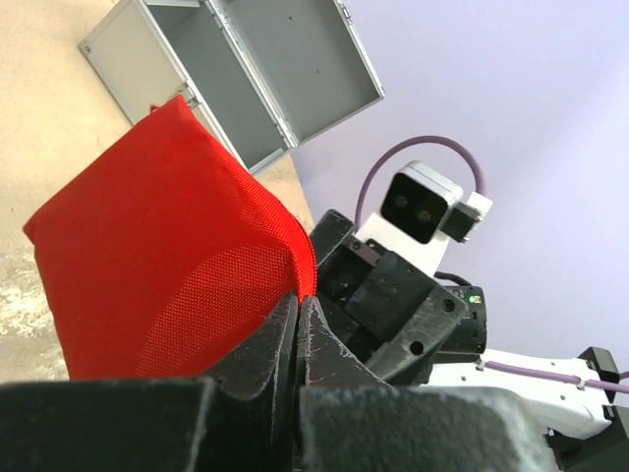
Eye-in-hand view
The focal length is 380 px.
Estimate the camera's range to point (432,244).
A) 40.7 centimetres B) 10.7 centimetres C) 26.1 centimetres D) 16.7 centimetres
C) 26.1 centimetres

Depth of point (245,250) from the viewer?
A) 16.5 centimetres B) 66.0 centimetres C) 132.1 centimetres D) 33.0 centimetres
A) 16.5 centimetres

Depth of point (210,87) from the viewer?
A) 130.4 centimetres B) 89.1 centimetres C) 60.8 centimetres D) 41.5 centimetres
C) 60.8 centimetres

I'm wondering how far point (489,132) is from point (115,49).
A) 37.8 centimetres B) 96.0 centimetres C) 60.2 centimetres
C) 60.2 centimetres

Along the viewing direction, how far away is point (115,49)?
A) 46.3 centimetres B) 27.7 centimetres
A) 46.3 centimetres

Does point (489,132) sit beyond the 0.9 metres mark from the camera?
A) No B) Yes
A) No

